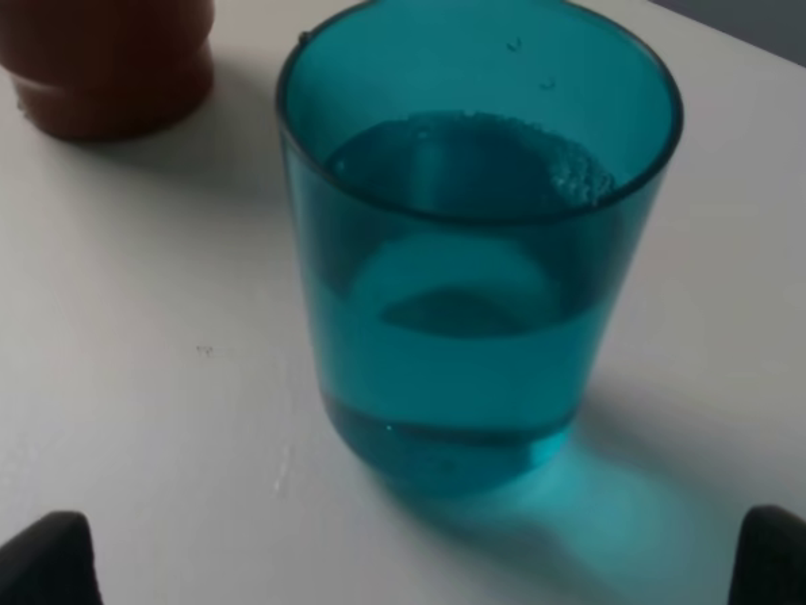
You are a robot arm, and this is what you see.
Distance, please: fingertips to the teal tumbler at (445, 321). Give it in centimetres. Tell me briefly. Estimated at 4.1 centimeters.
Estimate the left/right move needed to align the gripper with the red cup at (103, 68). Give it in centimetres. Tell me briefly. 9.0 centimeters to the left, roughly.
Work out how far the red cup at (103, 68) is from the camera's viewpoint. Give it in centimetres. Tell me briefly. Approximately 27.0 centimeters.
